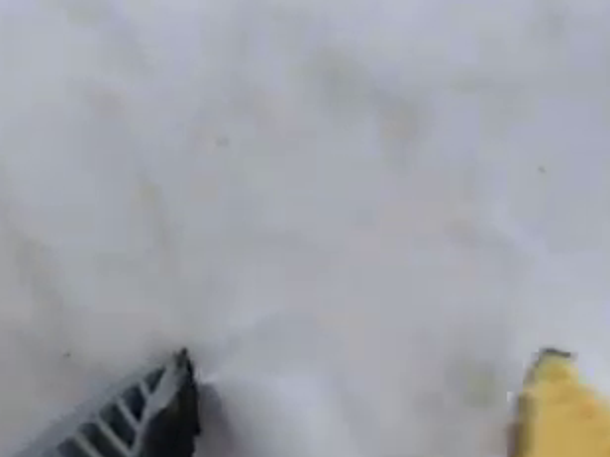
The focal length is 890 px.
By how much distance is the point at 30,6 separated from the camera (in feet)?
0.418

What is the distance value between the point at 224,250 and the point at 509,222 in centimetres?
4.5

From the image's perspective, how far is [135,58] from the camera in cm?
13.1

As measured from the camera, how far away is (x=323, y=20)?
13.4cm

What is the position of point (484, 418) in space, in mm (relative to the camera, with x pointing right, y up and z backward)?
(29, -31, -148)

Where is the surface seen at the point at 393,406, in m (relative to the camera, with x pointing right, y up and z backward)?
(0.014, -0.029, -0.146)

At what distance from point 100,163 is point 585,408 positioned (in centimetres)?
7.6

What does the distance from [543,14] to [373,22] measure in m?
0.026

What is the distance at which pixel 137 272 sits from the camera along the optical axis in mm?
137

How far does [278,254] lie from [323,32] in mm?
35

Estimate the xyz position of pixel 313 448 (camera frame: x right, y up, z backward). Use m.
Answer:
(0.001, -0.034, -0.137)

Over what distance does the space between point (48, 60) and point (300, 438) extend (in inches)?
2.67

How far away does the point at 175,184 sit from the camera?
0.136 metres

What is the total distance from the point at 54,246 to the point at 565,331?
8.2 centimetres

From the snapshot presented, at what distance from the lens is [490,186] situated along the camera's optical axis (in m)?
0.143

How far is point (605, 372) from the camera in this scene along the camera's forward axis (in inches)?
5.73

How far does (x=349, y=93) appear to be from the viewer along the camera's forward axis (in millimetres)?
137

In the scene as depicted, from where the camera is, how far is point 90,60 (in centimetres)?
13.0
